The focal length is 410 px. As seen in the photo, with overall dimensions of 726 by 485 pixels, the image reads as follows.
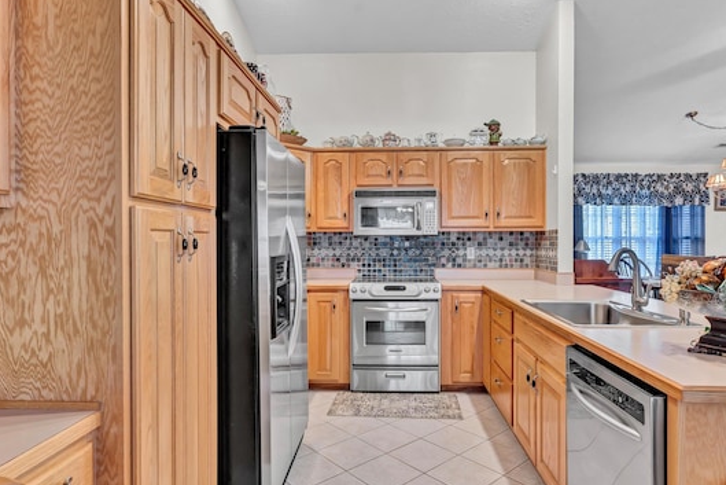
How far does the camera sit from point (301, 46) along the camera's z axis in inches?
155

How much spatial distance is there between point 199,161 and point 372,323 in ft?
7.14

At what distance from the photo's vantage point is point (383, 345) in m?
3.34

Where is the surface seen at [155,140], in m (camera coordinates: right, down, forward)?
(-0.59, -0.29, 1.21)

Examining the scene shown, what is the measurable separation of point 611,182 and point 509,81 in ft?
12.9

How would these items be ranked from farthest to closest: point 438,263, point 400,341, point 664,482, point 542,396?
point 438,263
point 400,341
point 542,396
point 664,482

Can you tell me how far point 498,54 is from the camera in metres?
3.86

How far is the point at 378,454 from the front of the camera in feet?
7.80

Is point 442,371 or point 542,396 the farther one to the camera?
point 442,371

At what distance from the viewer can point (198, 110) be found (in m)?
1.49

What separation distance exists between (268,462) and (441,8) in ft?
11.4

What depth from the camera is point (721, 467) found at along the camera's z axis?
1009 millimetres

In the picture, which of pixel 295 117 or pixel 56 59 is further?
pixel 295 117

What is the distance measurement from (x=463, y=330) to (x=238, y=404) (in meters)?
2.11

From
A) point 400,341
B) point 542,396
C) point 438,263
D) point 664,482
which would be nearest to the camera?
point 664,482

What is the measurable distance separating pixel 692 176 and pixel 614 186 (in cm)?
127

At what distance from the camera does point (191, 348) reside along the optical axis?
4.65ft

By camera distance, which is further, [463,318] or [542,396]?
[463,318]

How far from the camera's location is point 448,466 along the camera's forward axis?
7.31ft

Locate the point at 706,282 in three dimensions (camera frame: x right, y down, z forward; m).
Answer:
(1.01, 0.12, 1.18)

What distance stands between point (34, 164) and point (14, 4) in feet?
1.33

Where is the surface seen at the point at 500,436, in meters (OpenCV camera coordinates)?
(0.88, 1.23, 2.57)

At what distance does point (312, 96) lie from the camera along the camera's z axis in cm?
406
